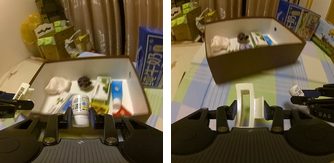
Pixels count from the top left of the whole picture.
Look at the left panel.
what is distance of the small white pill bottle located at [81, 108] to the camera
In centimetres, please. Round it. 12
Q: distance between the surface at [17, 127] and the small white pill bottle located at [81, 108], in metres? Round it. 0.08
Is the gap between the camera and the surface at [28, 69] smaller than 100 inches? yes
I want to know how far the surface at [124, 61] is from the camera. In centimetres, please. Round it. 37
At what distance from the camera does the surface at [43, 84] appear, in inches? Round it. 16
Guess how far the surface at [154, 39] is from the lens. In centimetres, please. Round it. 24
